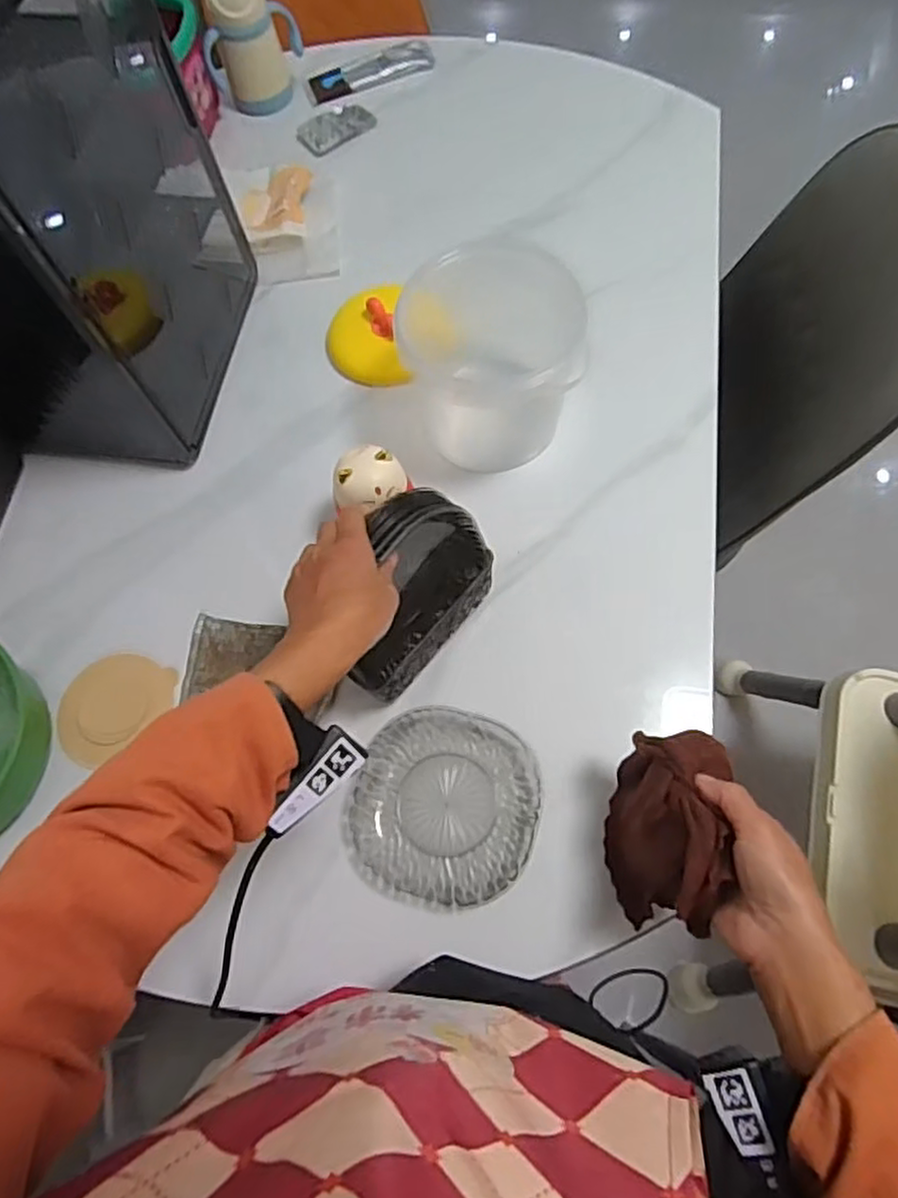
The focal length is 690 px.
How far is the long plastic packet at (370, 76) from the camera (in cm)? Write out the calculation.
Opposite edges: (308, 89), (431, 49)
Actual size ≈ 17.6 cm
Apparent size = √((431 − 308)² + (89 − 49)²) = 129 px
Distance = focal length × actual size / apparent size = 690 × 17.6 / 129 = 94.1 cm
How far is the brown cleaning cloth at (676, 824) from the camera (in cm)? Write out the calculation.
Opposite edges: (692, 730), (697, 938)
Actual size ≈ 14.6 cm
Apparent size = √((697 − 692)² + (938 − 730)²) = 208 px
Distance = focal length × actual size / apparent size = 690 × 14.6 / 208 = 48.4 cm
